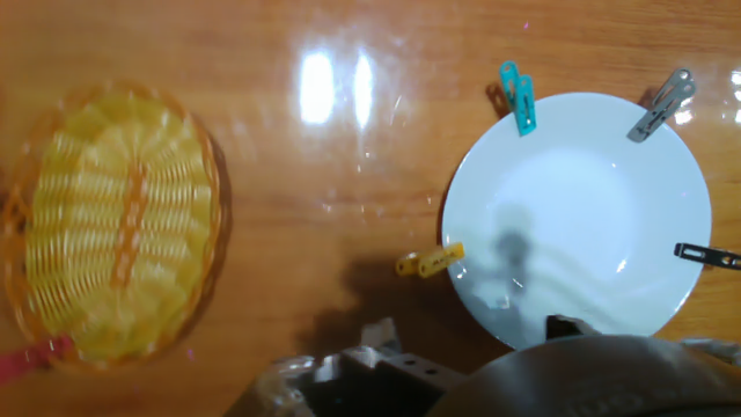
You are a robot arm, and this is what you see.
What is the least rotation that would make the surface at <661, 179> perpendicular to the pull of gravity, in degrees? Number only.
35
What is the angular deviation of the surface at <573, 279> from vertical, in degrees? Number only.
79
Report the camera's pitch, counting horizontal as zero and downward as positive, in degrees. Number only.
86
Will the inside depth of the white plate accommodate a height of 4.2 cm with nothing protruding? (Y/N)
N
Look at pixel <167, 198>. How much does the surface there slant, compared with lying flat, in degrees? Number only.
5
